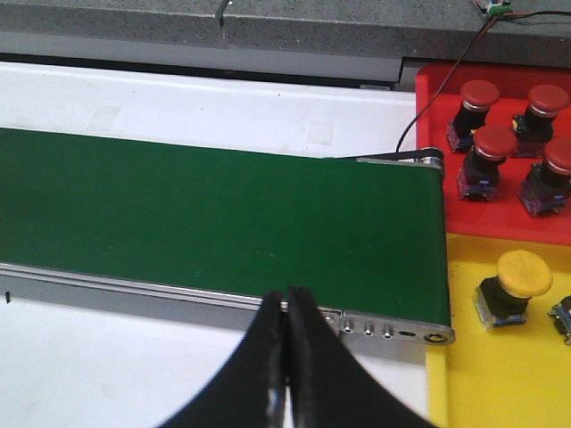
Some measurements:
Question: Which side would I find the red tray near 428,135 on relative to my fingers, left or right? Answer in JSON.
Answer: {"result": "right"}

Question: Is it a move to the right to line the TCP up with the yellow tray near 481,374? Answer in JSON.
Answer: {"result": true}

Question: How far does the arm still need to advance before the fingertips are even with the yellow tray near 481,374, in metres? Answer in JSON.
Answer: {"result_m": 0.187}

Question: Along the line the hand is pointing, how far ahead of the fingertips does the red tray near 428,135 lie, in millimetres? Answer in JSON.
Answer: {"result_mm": 376}

